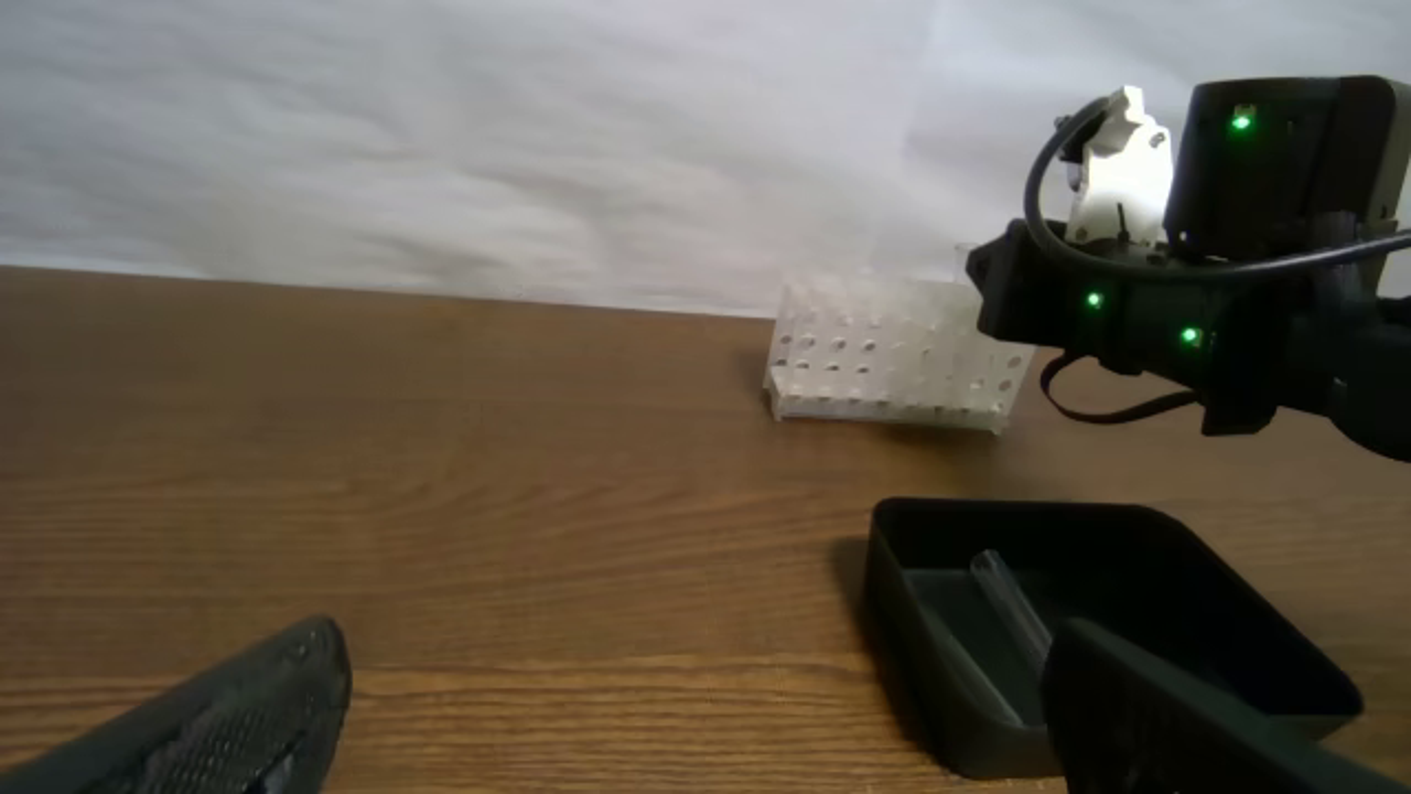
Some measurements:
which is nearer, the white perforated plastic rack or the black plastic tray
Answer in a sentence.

Comparing the white perforated plastic rack with the black plastic tray, the nearer to the camera is the black plastic tray.

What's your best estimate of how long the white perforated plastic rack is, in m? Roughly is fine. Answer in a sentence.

Measured along its longest side, the white perforated plastic rack is about 0.18 meters.

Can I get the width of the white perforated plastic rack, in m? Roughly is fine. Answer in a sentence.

A grasp on the white perforated plastic rack requires a jaw opening of about 0.10 meters.

